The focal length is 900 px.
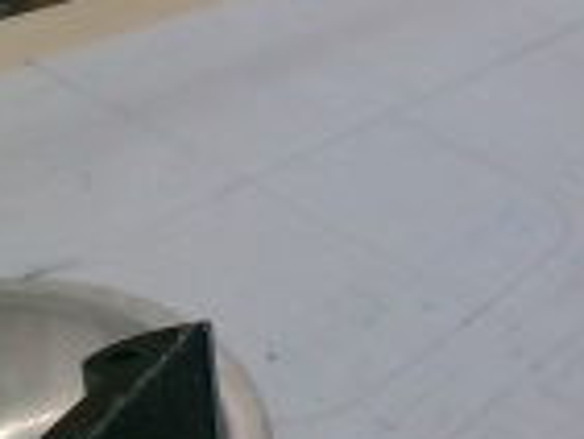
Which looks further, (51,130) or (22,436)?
(51,130)

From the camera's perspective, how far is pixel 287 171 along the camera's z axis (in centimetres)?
32.3

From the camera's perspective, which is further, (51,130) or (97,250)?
(51,130)

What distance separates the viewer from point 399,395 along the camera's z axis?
22.9 cm

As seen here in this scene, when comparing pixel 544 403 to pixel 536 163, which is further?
pixel 536 163

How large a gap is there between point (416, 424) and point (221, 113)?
17.5 centimetres

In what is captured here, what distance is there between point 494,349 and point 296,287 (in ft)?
0.203

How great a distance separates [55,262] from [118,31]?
169 mm

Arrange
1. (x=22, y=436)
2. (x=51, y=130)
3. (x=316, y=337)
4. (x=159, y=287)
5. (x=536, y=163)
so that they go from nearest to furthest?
(x=22, y=436) < (x=316, y=337) < (x=159, y=287) < (x=536, y=163) < (x=51, y=130)

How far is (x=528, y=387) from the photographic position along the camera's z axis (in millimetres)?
229

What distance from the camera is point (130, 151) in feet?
1.104

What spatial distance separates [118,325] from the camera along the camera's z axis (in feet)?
0.827

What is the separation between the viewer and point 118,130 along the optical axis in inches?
13.76

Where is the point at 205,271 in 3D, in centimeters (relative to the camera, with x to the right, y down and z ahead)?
(-2.5, 1.6, 27.7)

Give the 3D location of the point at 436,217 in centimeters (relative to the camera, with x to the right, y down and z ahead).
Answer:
(4.8, -0.1, 29.8)

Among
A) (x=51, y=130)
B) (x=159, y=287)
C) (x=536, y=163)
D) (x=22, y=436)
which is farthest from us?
(x=51, y=130)

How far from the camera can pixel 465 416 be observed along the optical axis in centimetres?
22.2

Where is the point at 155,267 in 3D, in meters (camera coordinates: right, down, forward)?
(-0.039, 0.015, 0.279)

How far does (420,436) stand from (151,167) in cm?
15.2

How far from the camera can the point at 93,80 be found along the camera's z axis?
38.1 cm

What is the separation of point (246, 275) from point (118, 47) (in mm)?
170

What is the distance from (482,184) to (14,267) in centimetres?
15.1

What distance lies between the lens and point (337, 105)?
0.364 meters
